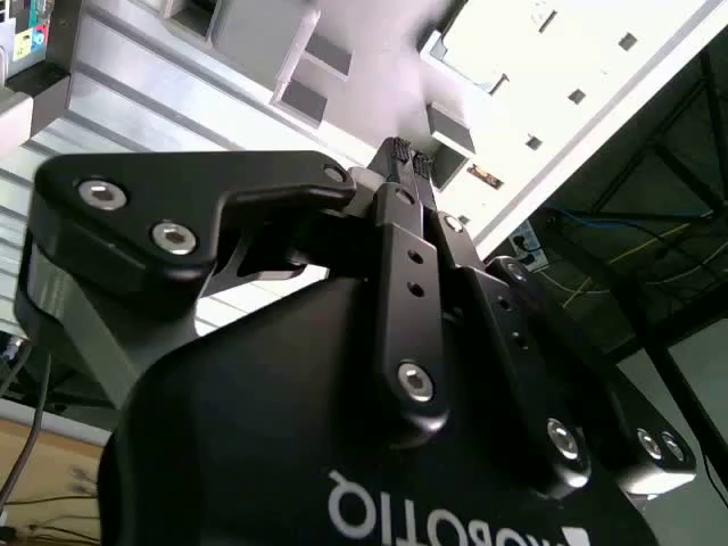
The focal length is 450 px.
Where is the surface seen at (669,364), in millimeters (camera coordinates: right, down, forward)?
(811, 245, 1174)

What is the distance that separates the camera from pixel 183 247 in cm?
7.6

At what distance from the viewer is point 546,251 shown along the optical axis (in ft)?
4.57

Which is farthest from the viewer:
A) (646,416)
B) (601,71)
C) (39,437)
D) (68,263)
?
(39,437)

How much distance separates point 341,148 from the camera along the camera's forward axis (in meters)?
0.33

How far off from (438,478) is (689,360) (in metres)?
1.41

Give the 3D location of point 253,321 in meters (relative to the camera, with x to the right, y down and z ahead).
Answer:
(-0.019, 0.009, 0.077)

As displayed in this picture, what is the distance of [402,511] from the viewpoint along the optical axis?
0.06m

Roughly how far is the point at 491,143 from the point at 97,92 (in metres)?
0.28

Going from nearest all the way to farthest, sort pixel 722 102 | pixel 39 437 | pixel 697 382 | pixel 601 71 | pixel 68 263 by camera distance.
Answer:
pixel 68 263 < pixel 601 71 < pixel 39 437 < pixel 722 102 < pixel 697 382

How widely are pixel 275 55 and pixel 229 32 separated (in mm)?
16

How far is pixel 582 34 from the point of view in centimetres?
27.4

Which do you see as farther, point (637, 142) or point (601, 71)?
point (637, 142)

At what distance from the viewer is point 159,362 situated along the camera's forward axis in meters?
0.06

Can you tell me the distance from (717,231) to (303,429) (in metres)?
1.63

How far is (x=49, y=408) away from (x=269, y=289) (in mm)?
1977

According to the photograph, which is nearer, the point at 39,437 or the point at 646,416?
the point at 646,416

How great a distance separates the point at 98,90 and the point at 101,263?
0.978 ft

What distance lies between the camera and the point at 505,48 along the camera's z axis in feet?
0.86

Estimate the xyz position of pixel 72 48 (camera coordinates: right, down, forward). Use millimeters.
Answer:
(-177, -137, 273)

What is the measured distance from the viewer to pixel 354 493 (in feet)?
0.20

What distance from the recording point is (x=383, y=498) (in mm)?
63

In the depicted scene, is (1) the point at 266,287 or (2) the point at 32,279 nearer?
(2) the point at 32,279
